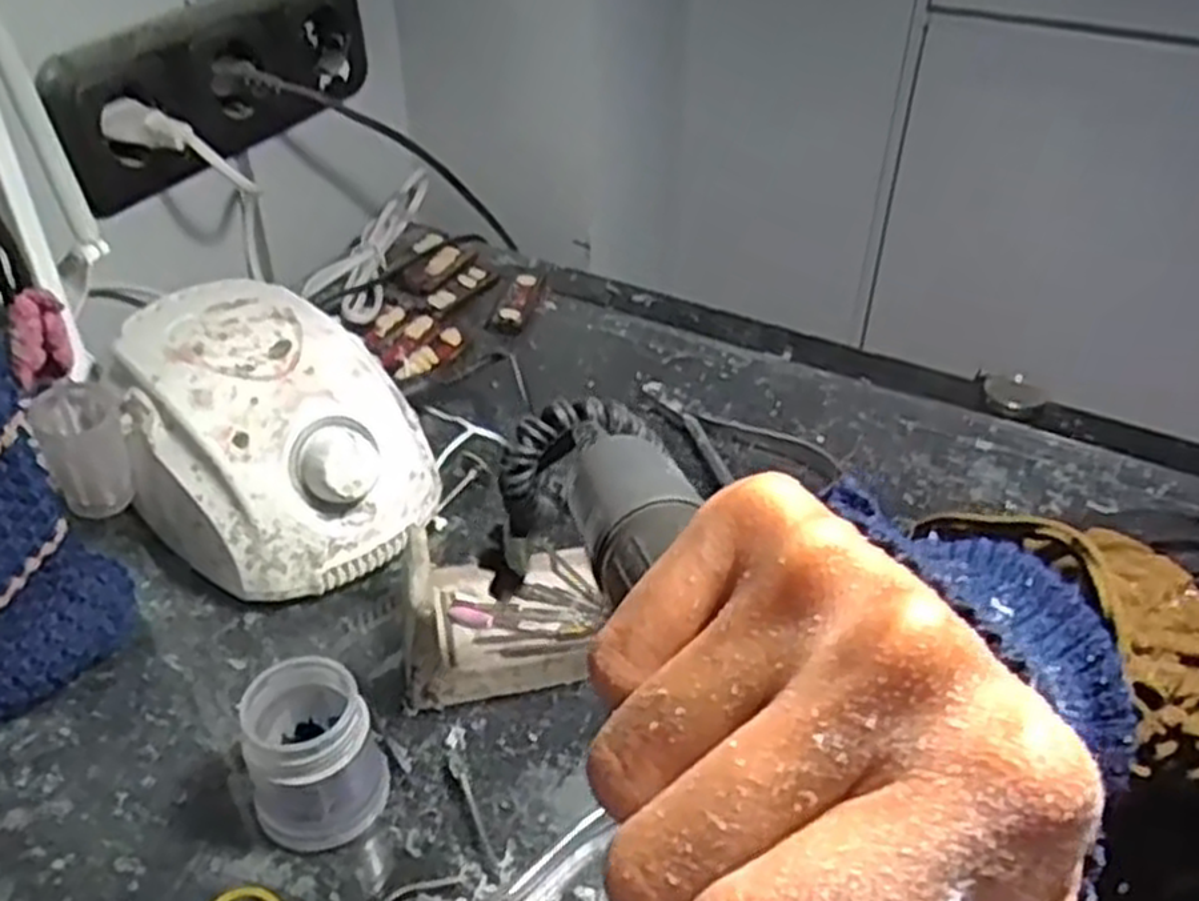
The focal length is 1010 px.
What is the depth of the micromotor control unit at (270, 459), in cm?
43.8
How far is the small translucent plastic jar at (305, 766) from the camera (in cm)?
33.5
